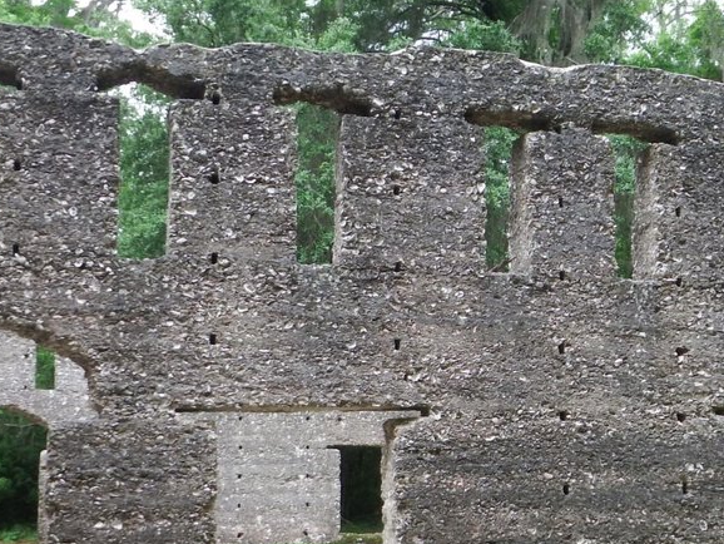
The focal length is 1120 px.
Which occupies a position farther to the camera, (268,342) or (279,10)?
(279,10)

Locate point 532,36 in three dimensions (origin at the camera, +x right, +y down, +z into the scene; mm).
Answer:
(3629, -4955, 23699)

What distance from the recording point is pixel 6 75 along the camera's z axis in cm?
945

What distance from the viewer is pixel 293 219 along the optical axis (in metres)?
9.57

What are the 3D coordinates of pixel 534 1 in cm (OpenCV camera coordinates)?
(366, -570, 2377)

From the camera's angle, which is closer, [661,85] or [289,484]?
[661,85]

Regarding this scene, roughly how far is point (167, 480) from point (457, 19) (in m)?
18.2

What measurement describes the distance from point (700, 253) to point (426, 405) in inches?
115

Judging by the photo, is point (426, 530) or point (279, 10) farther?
point (279, 10)

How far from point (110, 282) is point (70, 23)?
20.5 m

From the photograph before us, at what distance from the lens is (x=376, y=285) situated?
958 centimetres

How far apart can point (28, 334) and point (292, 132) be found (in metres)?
2.72

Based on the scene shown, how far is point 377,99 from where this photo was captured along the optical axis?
986 cm

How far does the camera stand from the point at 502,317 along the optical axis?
31.8 feet

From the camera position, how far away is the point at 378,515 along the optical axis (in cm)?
2743

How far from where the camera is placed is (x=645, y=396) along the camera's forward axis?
9729mm

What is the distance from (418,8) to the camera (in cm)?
2514

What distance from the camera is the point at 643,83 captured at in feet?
33.7

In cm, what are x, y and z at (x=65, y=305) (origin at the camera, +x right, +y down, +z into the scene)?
(-233, 27, 913)

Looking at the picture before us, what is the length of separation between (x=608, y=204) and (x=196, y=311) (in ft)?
12.4

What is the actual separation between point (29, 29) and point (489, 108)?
3856 mm
